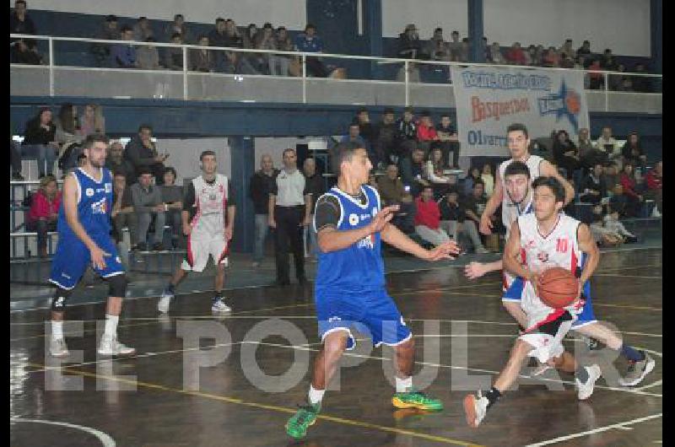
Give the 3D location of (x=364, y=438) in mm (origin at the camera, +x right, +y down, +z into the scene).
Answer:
(209, 1645, 8570)

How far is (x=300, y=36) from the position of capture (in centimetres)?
2817

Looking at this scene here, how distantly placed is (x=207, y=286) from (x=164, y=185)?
2474 millimetres

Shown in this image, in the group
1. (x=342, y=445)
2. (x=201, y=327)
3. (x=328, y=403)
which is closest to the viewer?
(x=342, y=445)

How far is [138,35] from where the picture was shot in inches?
983

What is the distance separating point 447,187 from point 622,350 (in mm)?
15512

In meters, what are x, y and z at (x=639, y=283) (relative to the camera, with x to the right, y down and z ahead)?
(5.29, 1.06, 19.64)

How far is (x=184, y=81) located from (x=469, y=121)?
6944 mm

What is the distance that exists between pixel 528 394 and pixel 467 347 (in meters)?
2.76

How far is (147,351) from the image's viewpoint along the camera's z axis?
13203 millimetres

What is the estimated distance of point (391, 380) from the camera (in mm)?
10906

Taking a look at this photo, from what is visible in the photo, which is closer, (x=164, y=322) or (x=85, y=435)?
(x=85, y=435)

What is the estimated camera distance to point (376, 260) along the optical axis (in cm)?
905

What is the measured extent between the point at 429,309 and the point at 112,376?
6.19 meters

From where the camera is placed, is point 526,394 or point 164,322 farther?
point 164,322

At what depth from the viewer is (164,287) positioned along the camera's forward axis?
65.6ft

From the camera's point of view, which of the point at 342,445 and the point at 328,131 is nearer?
the point at 342,445

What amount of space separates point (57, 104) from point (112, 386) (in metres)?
11.7

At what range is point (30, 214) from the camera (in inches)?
778

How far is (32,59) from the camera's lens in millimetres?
21812

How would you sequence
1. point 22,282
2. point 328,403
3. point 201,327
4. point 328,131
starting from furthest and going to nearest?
point 328,131, point 22,282, point 201,327, point 328,403

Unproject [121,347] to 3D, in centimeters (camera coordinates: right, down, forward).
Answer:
(-251, 144, 1302)

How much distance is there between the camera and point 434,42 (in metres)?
31.8
